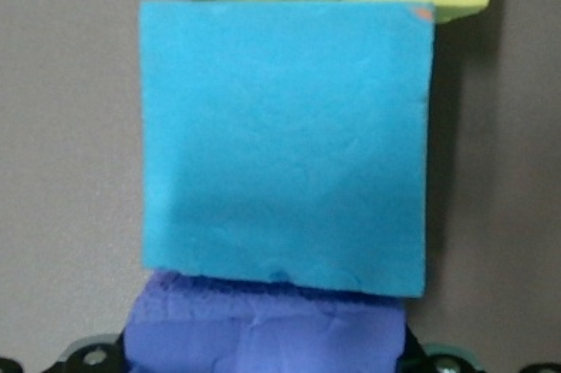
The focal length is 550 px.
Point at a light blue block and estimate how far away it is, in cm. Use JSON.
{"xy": [284, 105], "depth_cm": 11.0}
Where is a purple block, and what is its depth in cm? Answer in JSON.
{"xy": [243, 368], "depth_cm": 11.4}
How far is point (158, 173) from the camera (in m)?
0.12
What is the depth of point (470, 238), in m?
0.17
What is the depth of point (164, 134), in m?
0.12
